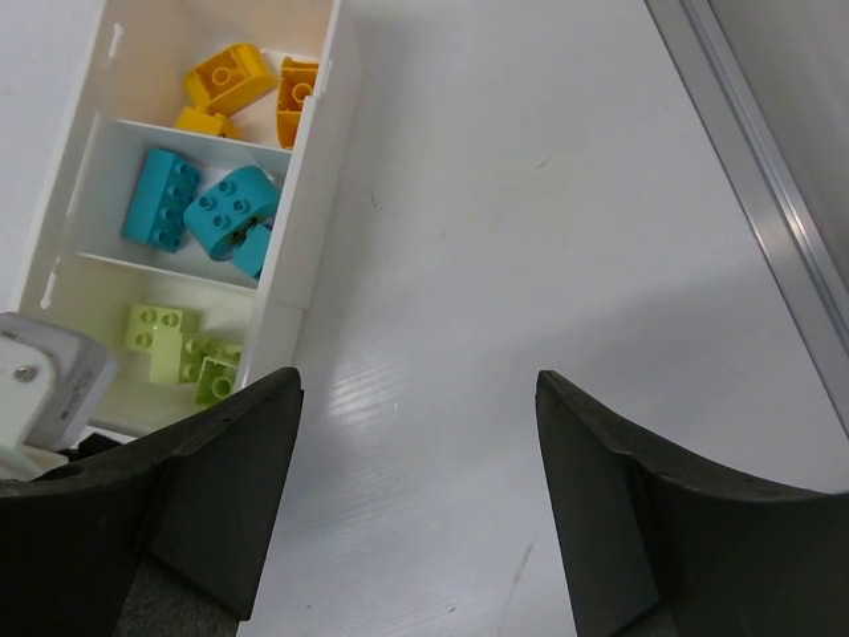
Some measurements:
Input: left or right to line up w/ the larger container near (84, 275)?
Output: left
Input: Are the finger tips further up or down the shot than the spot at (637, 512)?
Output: up
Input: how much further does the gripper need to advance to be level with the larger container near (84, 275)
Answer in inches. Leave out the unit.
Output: 5.5
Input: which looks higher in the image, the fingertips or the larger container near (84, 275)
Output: the larger container near (84, 275)
